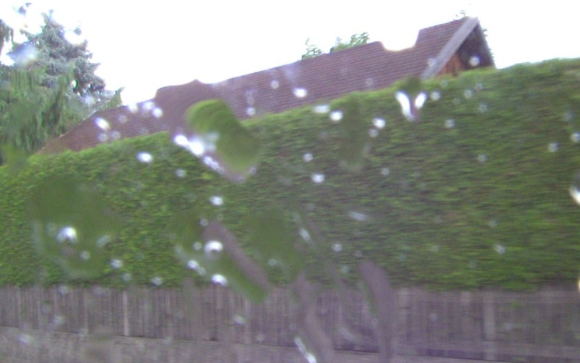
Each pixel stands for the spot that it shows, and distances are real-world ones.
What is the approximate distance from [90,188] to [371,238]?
3.76 meters

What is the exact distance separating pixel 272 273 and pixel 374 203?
1.23 metres

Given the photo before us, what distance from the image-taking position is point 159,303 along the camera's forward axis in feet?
22.0

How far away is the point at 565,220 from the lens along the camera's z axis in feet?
13.5

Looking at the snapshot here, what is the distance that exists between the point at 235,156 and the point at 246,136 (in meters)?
0.21

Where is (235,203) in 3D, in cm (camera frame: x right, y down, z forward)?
(-52, 21, 601)

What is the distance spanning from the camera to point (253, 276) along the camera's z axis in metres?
5.84

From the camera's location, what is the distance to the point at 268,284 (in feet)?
19.0

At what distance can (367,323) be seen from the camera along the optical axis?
506 centimetres

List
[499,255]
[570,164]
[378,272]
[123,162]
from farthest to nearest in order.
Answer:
[123,162] → [378,272] → [499,255] → [570,164]

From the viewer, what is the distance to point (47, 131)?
12919 millimetres

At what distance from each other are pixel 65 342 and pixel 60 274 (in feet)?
2.61

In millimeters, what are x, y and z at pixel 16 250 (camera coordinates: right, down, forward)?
(-3515, 875, 8327)

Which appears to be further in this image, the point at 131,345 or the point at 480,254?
the point at 131,345

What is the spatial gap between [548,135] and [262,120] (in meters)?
2.92

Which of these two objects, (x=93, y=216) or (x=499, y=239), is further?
(x=93, y=216)

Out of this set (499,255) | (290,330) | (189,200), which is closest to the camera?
(499,255)

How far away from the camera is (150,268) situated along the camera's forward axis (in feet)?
22.0

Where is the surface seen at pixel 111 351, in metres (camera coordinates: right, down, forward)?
(-2.02, 1.86, 7.06)

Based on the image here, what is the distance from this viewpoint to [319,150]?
552 centimetres

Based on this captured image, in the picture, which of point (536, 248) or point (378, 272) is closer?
point (536, 248)

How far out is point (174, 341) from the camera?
6.42 m

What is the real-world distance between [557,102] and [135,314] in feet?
16.0
